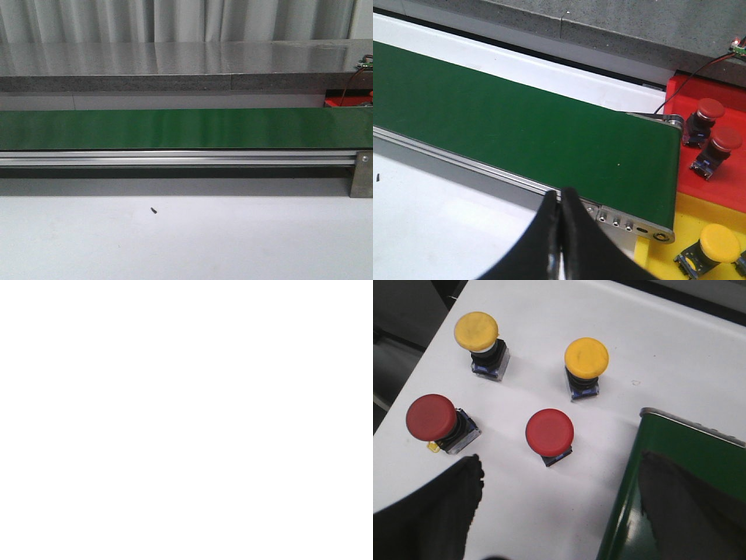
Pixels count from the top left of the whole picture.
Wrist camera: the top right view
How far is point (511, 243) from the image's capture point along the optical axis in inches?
13.57

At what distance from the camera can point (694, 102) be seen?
530 millimetres

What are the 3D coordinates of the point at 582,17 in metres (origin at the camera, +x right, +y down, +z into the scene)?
(0.045, -0.208, 0.521)

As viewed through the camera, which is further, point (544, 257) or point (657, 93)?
point (657, 93)

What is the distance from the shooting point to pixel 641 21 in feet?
1.72

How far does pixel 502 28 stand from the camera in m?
0.58

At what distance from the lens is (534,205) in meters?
0.38

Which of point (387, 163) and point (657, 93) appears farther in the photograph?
point (657, 93)

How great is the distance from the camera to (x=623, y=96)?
0.53 meters

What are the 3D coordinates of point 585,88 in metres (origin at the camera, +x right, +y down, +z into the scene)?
(0.052, -0.085, 0.541)

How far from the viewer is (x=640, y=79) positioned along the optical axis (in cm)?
56.3

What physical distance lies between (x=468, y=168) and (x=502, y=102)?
0.11 meters

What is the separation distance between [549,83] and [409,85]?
0.24 metres

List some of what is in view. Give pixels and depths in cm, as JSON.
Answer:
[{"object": "yellow tray", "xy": [699, 213], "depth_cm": 37.6}, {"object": "red tray", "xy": [722, 96], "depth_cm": 51.4}, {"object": "yellow button", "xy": [719, 242], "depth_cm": 28.2}]

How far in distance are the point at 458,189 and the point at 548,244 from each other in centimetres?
34.1

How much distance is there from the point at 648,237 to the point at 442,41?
546mm

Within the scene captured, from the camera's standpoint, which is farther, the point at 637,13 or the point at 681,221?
the point at 637,13

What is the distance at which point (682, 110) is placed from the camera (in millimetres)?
515
